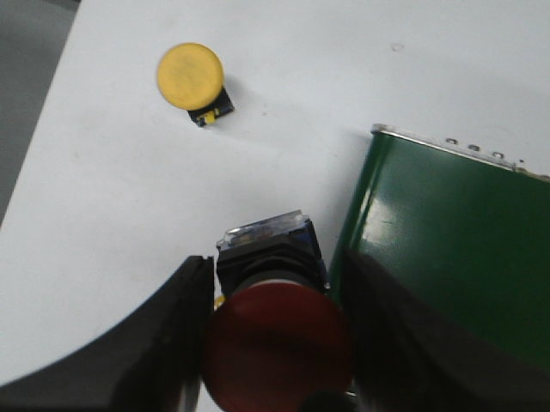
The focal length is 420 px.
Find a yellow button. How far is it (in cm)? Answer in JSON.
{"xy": [190, 75], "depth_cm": 24.0}
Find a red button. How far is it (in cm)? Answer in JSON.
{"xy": [278, 342], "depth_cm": 9.8}
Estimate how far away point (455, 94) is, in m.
0.312
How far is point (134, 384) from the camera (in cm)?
6.5
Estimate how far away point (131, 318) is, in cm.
8.5
